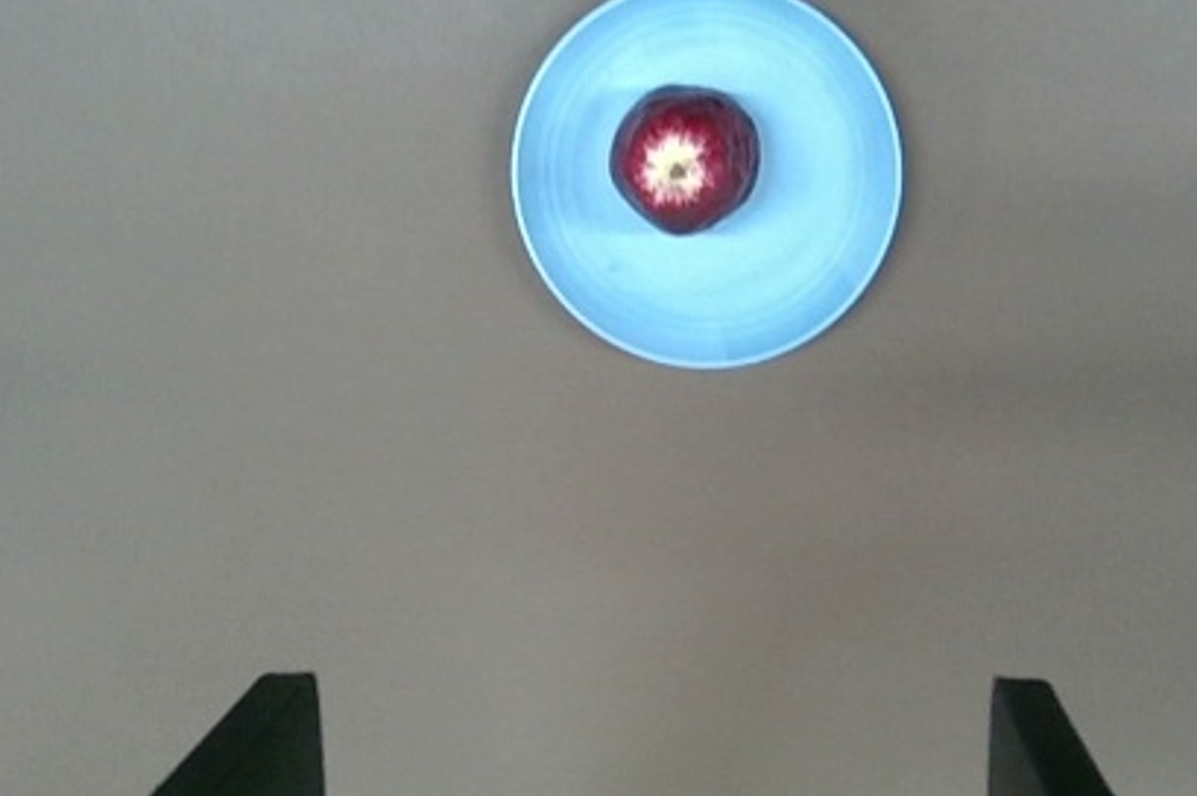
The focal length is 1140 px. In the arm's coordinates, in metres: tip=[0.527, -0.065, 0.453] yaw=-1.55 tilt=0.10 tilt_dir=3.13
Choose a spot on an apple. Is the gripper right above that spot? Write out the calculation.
Apple: at (689, 150)
Going straight down, the gripper lands at: (709, 276)
Error right in the picture ≈ -0.006 m
Error up in the picture ≈ 0.071 m
Picture right, in the arm's axes = (cos(yaw), sin(yaw)) = (cos(-1.55), sin(-1.55)) = (0.021, -1.000)
Picture up, in the arm's axes = (-sin(yaw), cos(yaw)) = (1.000, 0.021)
Move = error right · picture right + error up · picture up = -0.006 · (0.021, -1.000) + 0.071 · (1.000, 0.021) = (0.071, 0.007) m
New position = tip + move = (0.527, -0.065) + (0.071, 0.007) = (0.598, -0.058) m
Distance to move = √(0.071² + 0.007²) = 0.071 m
Lined up (within 0.02 m)? 0.071 ≥ 0.02, so no
